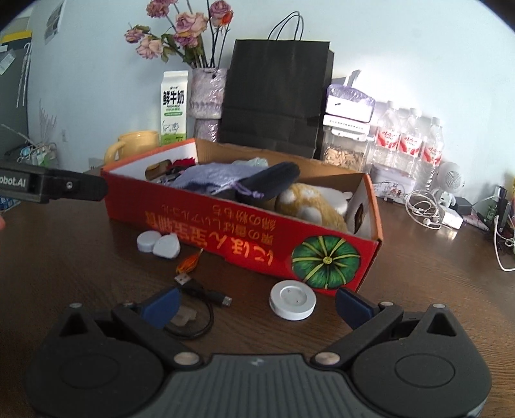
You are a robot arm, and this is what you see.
<question>Does the white round puck at pixel (292, 299) measure wider than 2 cm across?</question>
<answer>yes</answer>
<question>Let me know the depth of the white round puck at pixel (292, 299). Tell me briefly.</question>
<answer>That's 20.0 cm.</answer>
<question>I'd like the distance from the camera to the black paper bag at pixel (277, 82). Tell me briefly.</question>
<answer>49.1 cm or so.</answer>
